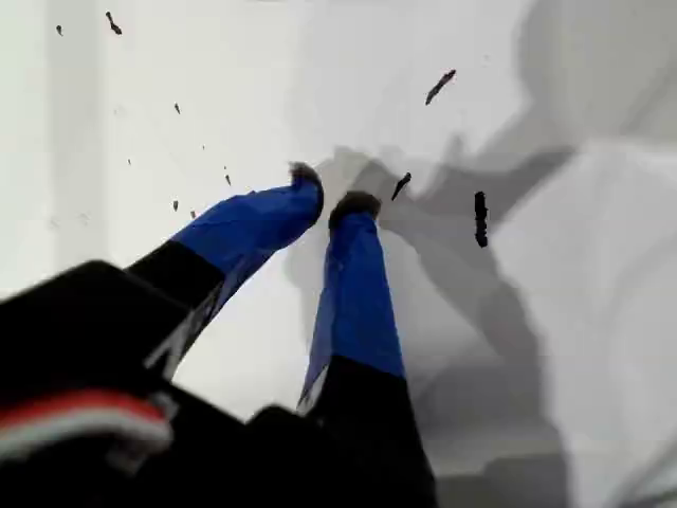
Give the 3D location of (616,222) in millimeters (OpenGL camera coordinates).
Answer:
(82, 9, -152)

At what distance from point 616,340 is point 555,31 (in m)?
0.09

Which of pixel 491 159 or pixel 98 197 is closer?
pixel 491 159

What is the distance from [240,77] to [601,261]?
14.1 cm

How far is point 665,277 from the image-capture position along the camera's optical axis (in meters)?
0.15

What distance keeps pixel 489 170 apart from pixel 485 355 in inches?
2.52

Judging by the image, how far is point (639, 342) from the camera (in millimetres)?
158

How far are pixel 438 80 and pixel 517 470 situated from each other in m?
0.14

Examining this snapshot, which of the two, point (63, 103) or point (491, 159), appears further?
point (63, 103)

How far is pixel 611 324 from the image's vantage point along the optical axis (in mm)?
160

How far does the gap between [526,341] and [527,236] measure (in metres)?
0.04

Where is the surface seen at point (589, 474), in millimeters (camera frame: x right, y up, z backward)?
(85, -74, -175)

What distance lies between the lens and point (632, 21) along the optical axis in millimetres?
137

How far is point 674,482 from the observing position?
16.3 cm

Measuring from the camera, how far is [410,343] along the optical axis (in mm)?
193

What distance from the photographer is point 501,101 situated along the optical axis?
0.16 metres

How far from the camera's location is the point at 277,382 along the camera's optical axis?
0.23 m

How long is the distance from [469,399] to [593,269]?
0.06m

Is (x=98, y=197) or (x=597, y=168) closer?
(x=597, y=168)

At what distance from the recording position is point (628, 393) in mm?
163

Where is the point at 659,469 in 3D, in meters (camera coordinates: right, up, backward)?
(0.102, -0.068, -0.164)
